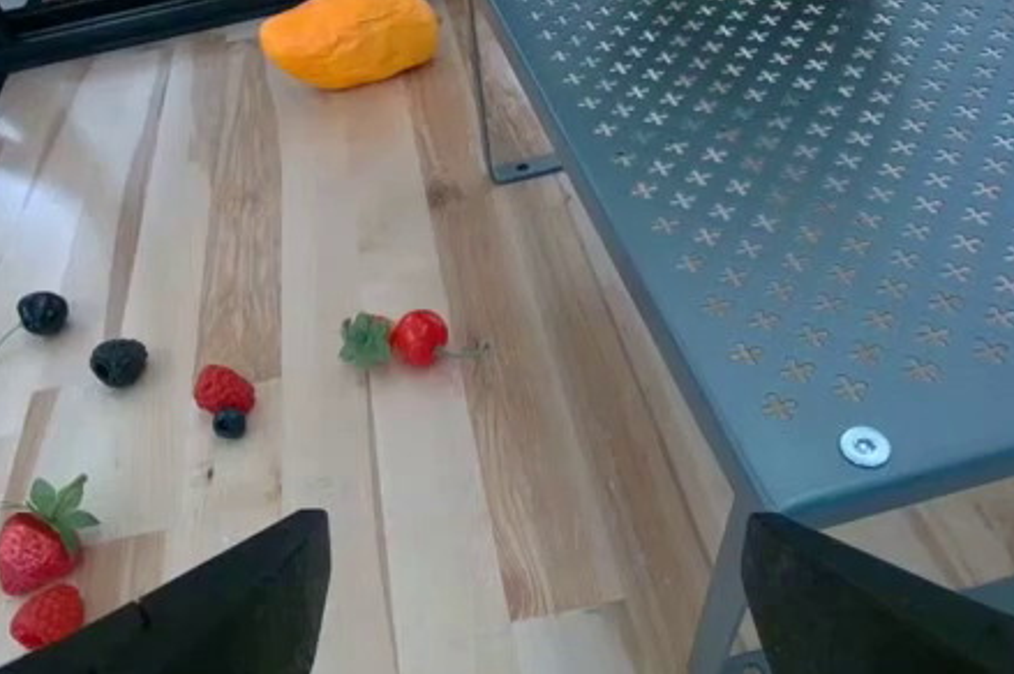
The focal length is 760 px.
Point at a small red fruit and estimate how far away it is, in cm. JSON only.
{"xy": [38, 545], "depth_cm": 29.8}
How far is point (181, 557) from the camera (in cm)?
31.0
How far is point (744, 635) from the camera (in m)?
0.256
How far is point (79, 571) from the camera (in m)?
0.313
